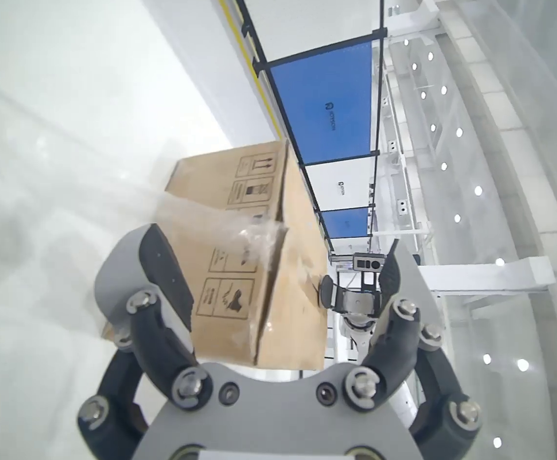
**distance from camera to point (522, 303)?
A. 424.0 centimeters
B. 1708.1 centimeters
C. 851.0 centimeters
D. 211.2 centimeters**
A.

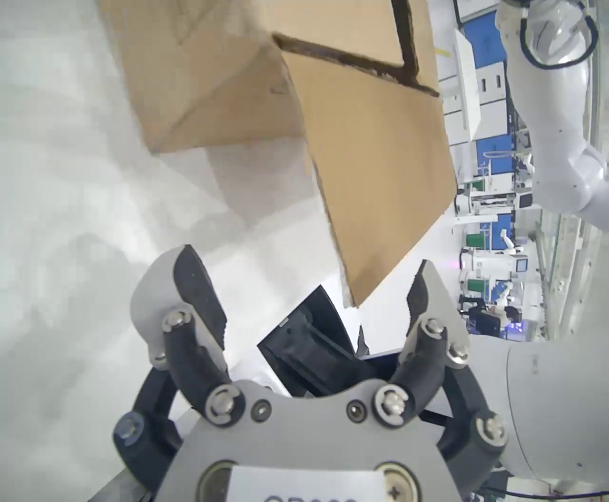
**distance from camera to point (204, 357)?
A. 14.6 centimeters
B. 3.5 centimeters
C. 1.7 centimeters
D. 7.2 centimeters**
D.

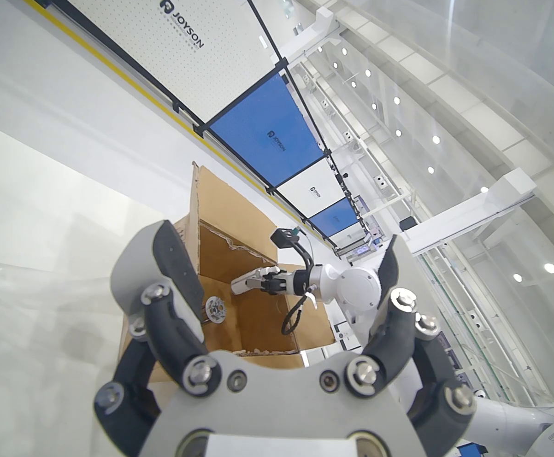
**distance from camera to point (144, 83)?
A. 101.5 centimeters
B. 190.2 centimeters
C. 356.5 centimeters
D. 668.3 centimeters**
B.

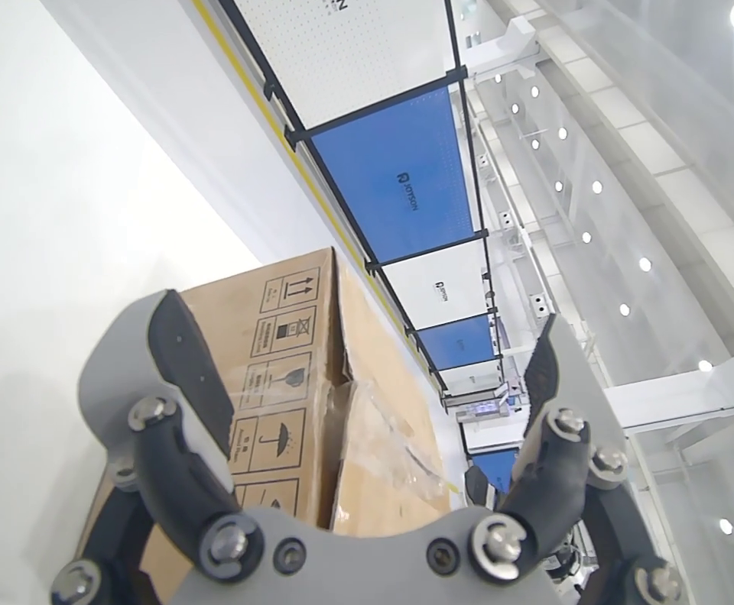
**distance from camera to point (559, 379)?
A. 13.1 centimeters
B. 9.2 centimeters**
B.

